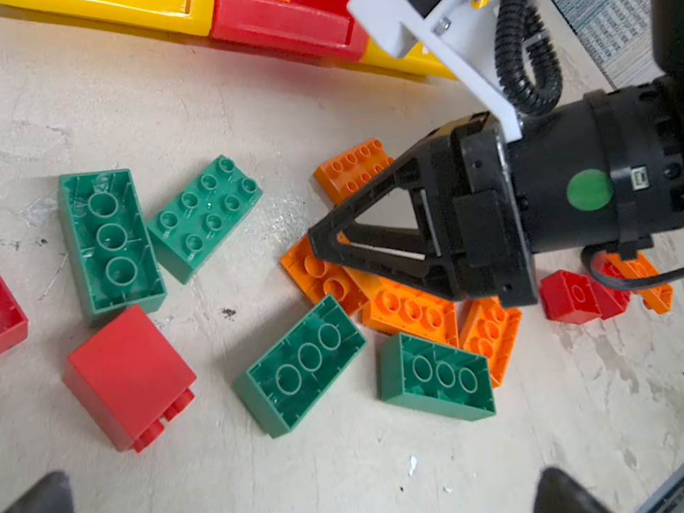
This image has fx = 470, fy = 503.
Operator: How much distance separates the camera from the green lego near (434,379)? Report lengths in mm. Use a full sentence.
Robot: The green lego near (434,379) sits 260 millimetres from the camera.
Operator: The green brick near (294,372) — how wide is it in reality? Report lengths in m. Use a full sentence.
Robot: For the green brick near (294,372), the width is 0.031 metres.
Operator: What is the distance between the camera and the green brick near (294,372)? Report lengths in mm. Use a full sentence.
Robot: In camera coordinates, the green brick near (294,372) has a depth of 222 millimetres.
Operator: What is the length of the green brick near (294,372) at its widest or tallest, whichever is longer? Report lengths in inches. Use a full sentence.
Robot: At full length, the green brick near (294,372) measures close to 2.7 inches.
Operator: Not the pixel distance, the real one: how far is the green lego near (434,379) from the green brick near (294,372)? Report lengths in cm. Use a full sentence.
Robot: Taking depth into account, the green lego near (434,379) and the green brick near (294,372) are 8.7 centimetres apart.
